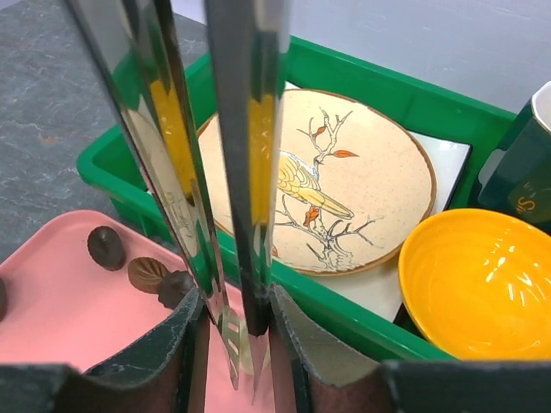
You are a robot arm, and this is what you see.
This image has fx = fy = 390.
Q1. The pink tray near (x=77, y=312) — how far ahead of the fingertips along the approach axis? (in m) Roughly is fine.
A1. 0.06 m forward.

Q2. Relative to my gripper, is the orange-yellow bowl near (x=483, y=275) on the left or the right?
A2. From what I can see, right.

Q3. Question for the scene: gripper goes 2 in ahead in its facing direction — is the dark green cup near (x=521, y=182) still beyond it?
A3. Yep.

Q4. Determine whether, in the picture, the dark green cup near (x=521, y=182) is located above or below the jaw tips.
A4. In the picture, the dark green cup near (x=521, y=182) is above the jaw tips.

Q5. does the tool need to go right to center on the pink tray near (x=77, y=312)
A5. Nope.

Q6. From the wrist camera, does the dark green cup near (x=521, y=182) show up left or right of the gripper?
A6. Right!

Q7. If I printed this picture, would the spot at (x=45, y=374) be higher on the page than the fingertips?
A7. Nope.

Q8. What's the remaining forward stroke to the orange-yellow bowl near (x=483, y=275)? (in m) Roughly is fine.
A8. That'd be 0.07 m.

